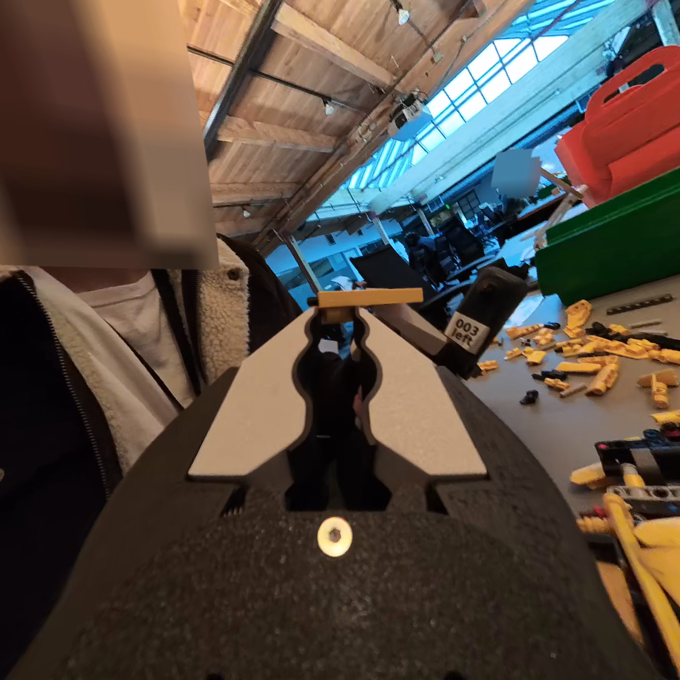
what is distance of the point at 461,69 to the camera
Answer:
4.16 metres
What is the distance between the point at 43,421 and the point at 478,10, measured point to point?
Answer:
5.71 metres
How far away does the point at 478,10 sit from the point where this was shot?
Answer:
3.57 metres
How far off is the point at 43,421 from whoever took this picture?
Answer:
0.20 metres
